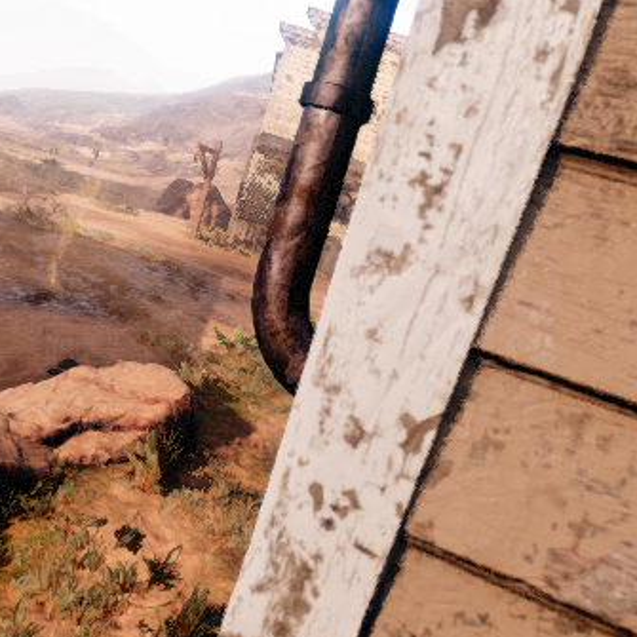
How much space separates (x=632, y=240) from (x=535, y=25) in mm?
225

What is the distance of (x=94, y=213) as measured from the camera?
18782 mm

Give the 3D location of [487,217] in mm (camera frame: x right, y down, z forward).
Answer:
(162, -101, 598)

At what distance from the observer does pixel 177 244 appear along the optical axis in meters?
18.0

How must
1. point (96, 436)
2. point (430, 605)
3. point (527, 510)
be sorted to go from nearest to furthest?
point (527, 510)
point (430, 605)
point (96, 436)

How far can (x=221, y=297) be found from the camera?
1266 centimetres

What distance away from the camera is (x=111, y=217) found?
62.7 ft

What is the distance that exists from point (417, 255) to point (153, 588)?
12.4 ft

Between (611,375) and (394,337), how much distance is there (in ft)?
0.67

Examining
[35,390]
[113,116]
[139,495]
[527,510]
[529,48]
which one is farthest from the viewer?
[113,116]

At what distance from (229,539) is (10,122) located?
6978 cm

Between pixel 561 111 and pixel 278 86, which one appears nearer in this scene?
pixel 561 111

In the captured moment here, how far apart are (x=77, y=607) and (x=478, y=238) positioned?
142 inches

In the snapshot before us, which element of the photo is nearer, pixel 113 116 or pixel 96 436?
pixel 96 436

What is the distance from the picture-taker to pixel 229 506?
4980mm

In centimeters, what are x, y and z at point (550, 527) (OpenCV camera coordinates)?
(23, 20, 65)

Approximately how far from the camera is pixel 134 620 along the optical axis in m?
3.57

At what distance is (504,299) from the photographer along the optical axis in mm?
628

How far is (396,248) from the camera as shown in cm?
62

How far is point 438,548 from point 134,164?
2102 inches

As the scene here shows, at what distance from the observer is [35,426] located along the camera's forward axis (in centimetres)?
487

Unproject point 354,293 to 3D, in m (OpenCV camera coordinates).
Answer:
(0.03, -0.03, 0.64)
